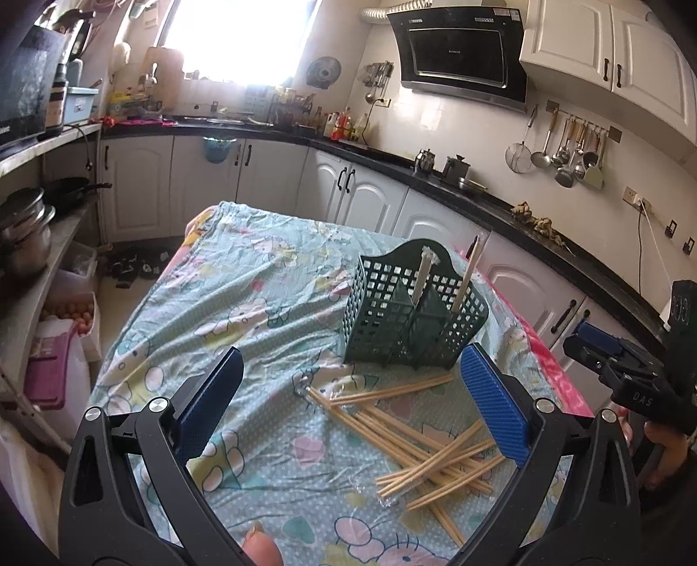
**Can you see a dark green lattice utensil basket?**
yep

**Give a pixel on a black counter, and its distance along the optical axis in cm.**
(479, 191), 107.6 cm

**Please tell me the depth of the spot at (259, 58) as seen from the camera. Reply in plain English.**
I'd estimate 141.3 cm.

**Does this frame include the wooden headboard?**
nope

